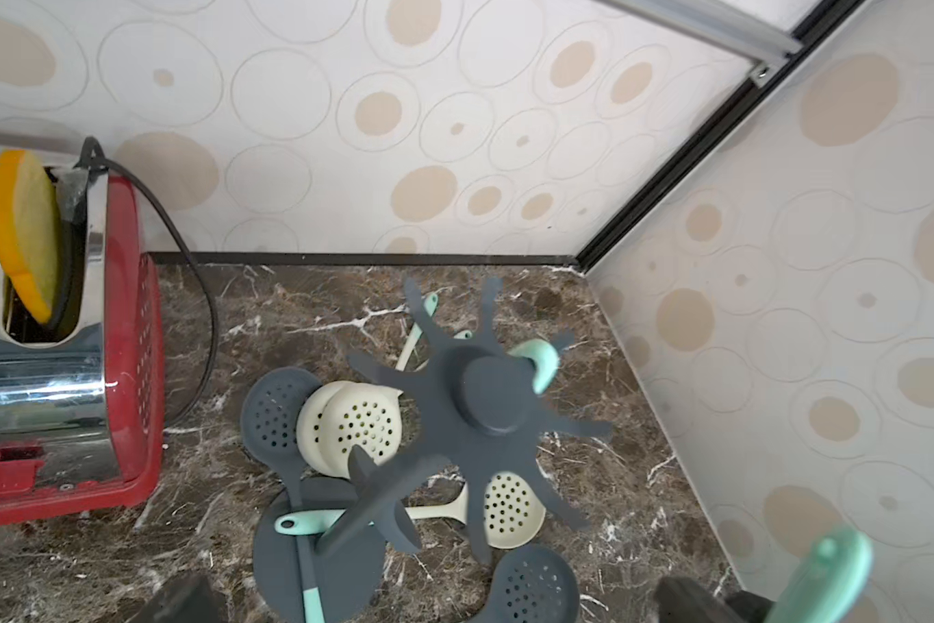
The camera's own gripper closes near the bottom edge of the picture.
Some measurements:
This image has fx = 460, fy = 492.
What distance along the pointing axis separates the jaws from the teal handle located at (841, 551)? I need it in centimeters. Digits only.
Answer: 4.2
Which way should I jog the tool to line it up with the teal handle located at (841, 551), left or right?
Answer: right
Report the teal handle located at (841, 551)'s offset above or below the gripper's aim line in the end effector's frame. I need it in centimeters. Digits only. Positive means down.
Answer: 3.9
